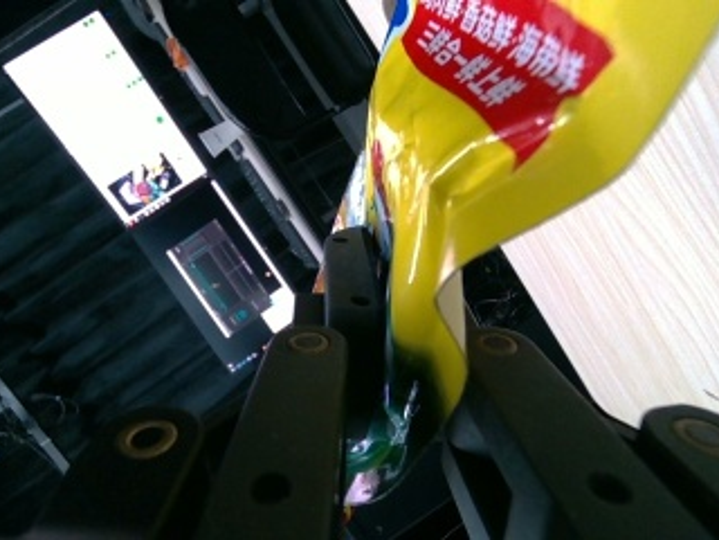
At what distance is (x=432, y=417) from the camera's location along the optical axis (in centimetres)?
8.1

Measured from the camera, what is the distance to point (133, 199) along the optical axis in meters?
1.750

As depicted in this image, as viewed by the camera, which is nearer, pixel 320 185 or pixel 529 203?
pixel 529 203

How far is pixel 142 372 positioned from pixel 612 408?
2.040 metres

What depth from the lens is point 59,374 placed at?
6.913 feet

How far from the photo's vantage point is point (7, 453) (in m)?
1.982

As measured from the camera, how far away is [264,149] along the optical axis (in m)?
1.357

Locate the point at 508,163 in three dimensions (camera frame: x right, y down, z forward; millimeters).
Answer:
(20, -14, 66)

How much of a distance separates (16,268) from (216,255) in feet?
3.349

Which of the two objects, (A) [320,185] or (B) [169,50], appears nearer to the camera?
(B) [169,50]

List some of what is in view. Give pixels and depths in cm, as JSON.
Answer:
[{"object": "yellow packet", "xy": [493, 136], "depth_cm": 6.7}]

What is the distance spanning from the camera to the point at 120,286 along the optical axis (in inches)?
84.48

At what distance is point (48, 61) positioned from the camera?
5.346ft

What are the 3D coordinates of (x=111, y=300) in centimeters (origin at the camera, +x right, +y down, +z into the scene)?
(-111.9, 13.7, 214.1)

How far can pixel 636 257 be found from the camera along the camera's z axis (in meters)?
0.409

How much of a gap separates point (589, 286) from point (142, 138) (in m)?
1.672

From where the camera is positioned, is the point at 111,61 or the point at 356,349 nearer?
the point at 356,349

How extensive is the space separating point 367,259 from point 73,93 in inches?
76.88
